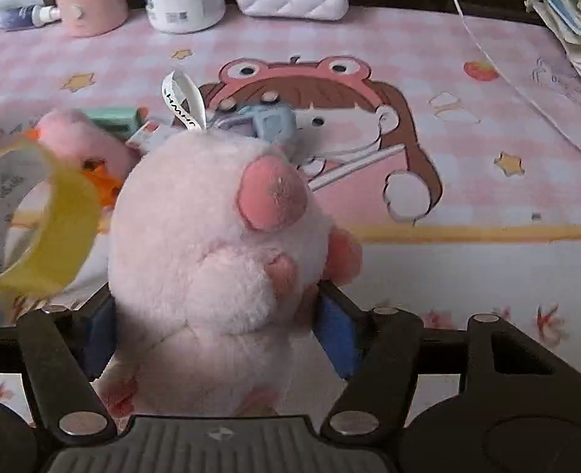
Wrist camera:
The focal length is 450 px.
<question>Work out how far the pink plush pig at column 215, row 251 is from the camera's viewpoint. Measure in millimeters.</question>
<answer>112</answer>
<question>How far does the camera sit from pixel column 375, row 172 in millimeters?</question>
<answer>328</answer>
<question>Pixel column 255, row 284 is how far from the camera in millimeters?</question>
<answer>109</answer>
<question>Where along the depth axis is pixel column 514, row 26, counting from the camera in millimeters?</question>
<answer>496</answer>
